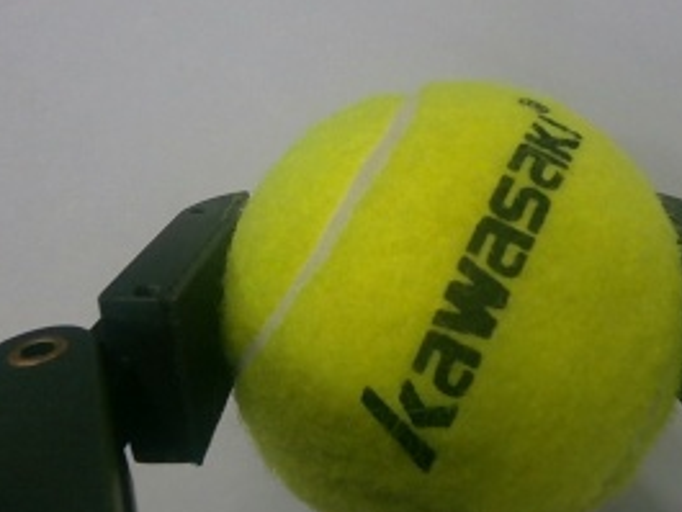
In camera coordinates, the ball seen at [451, 320] has a depth of six centimetres.
Measured from the camera, pixel [91, 81] is twenty-three centimetres away.
The direct distance between the ball seen at [451, 320] and pixel [99, 274] works out to sixteen centimetres.
The distance from pixel [243, 310] to pixel [662, 261] is six centimetres.
The distance from the camera to pixel [243, 310] comes out to eight centimetres.
The depth of pixel [99, 274] exceeds that of pixel [654, 16] by three centimetres.
Measured from the camera, pixel [238, 186] sits behind pixel [495, 137] by twelve centimetres.
